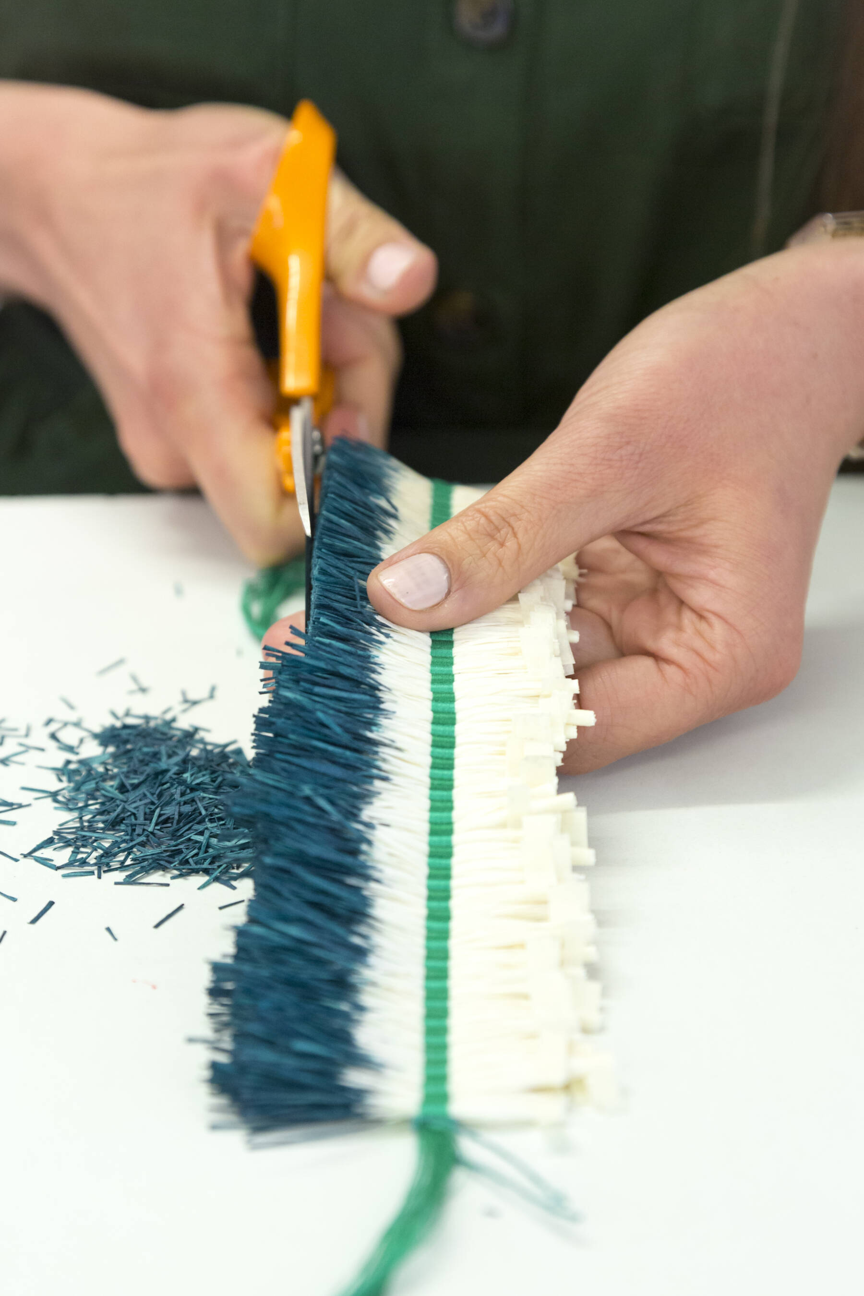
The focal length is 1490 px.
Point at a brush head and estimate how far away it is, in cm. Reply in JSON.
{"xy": [412, 850], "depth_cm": 32.9}
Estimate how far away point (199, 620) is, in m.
0.47
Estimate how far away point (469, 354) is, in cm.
58.8
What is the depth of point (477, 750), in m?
0.35
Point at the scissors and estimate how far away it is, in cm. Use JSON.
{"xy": [299, 305], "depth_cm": 46.1}
